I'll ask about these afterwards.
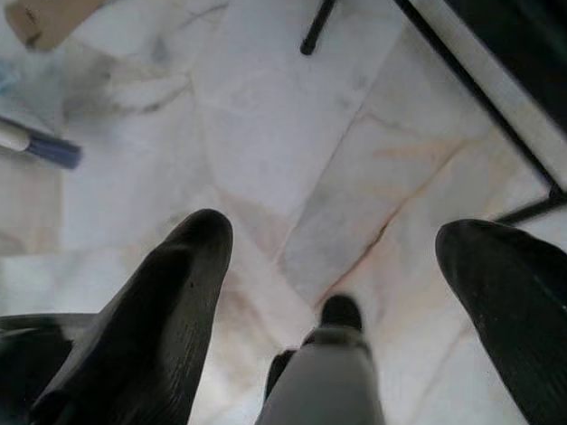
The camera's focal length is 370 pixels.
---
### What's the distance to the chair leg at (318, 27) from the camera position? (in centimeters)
Close to 63.8 cm.

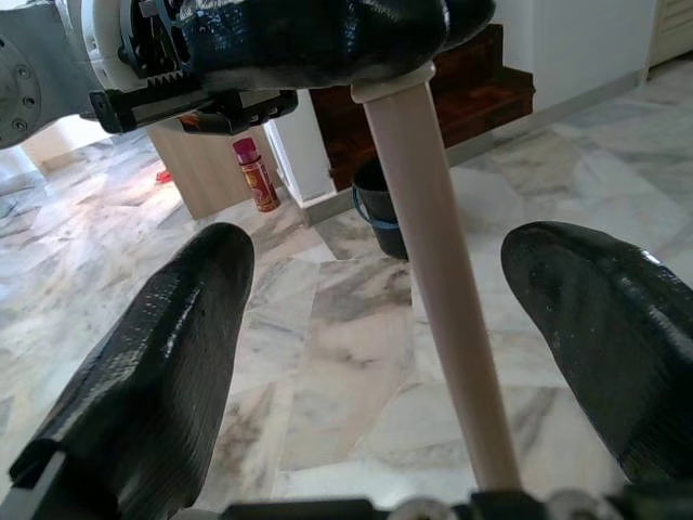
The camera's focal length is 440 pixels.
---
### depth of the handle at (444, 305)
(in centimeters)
It's about 15.5 cm away.

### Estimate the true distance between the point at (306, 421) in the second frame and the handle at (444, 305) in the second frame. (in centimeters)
Just about 97.7 cm.

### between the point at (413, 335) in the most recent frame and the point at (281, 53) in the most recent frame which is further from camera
The point at (413, 335) in the most recent frame, by depth.

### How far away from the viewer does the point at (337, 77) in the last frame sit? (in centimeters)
Estimated at 10.0 cm.

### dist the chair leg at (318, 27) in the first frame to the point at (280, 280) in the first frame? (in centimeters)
Approximately 45.1 cm.

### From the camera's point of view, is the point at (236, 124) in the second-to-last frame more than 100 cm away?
No.

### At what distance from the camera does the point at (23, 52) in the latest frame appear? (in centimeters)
The point at (23, 52) in the latest frame sits about 17.4 cm away.

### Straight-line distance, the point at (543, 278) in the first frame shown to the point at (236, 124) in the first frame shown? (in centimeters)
approx 63.6 cm

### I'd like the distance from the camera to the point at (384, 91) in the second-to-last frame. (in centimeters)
It's about 62.4 cm away.

